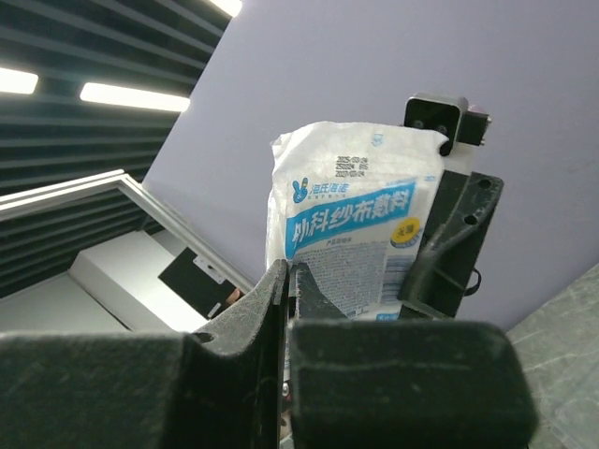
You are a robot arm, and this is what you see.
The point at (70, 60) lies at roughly 265.3 cm from the camera.
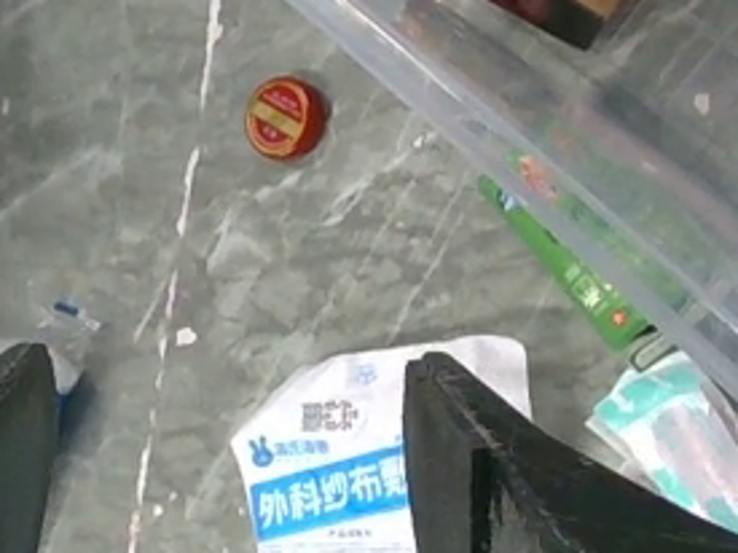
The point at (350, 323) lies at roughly 31.9 cm from the camera.
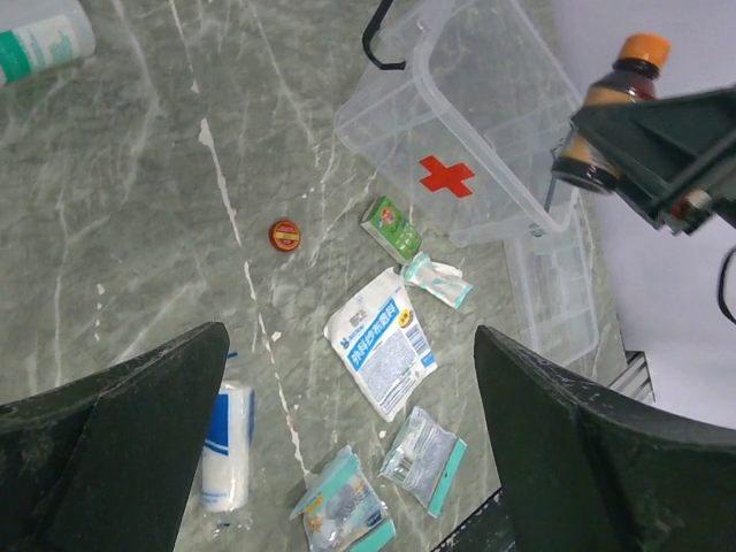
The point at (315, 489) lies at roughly 35.2 cm from the camera.
